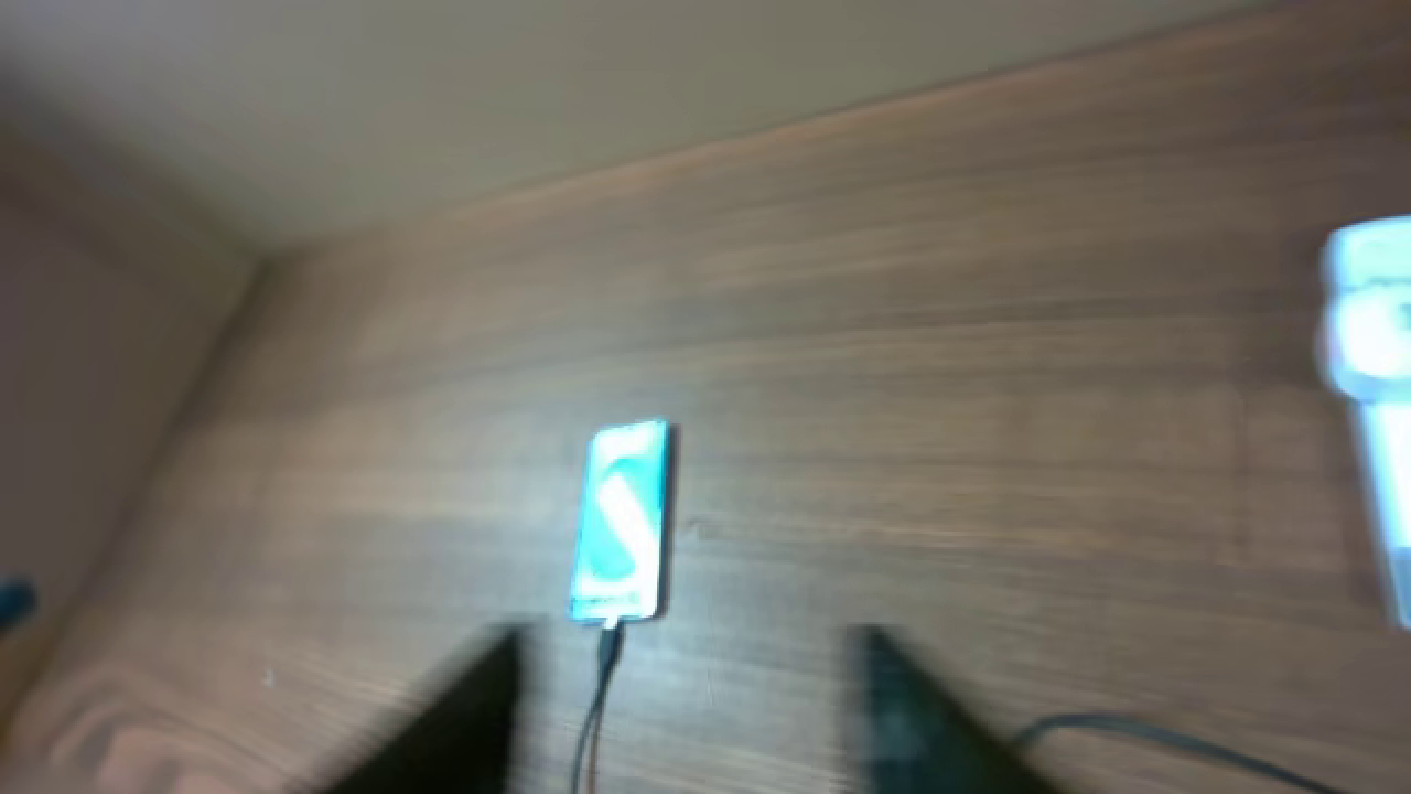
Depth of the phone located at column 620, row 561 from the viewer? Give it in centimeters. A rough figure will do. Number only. 50
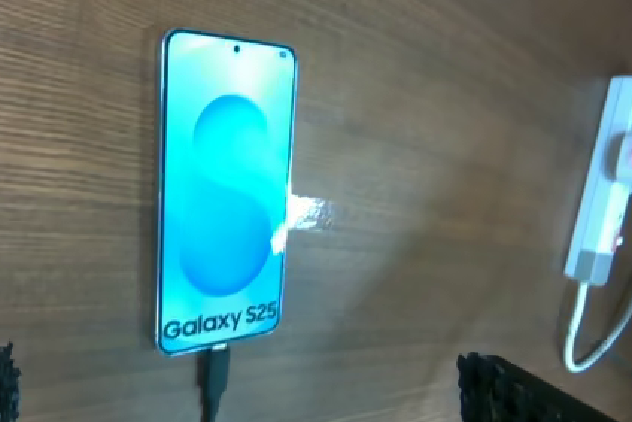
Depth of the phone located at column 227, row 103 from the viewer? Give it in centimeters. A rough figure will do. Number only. 22
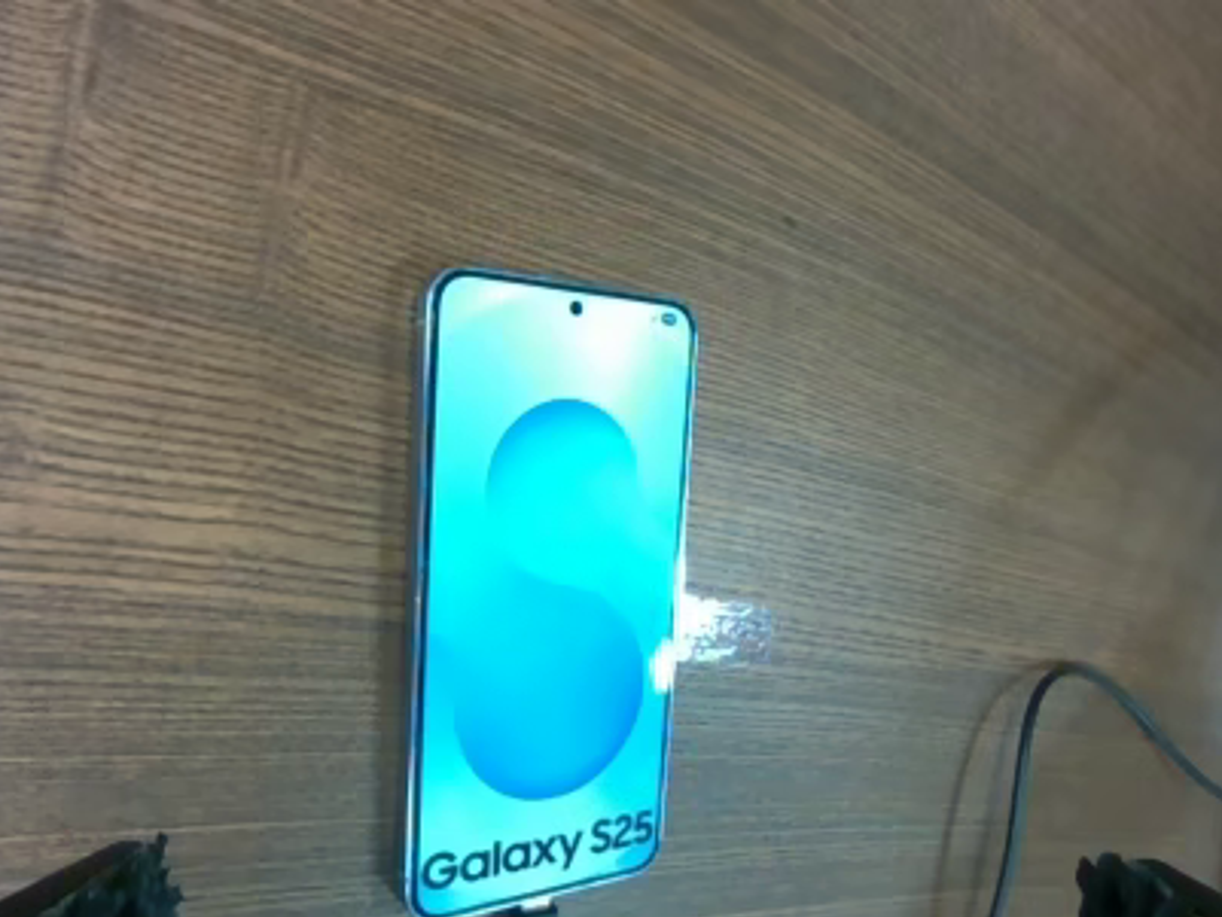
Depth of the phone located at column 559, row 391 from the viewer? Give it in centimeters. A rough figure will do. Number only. 22
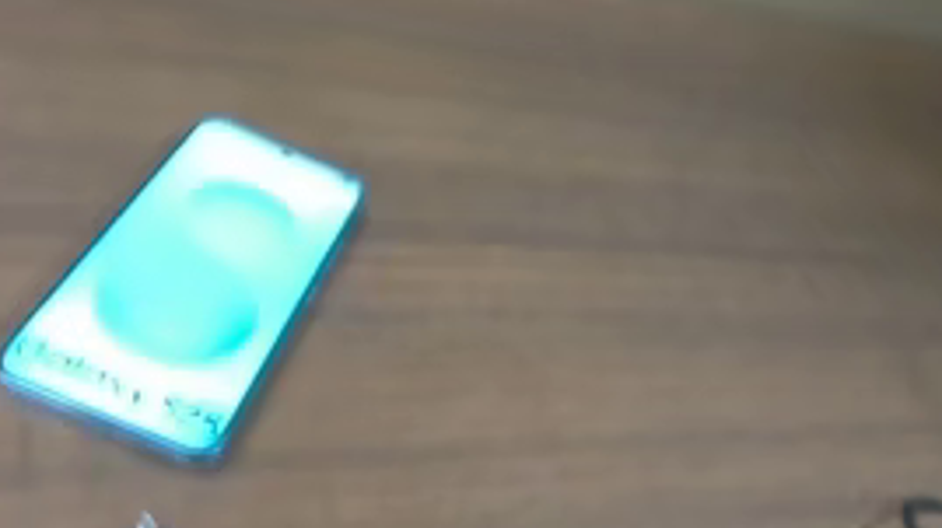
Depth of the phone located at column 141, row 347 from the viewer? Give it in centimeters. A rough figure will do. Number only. 34
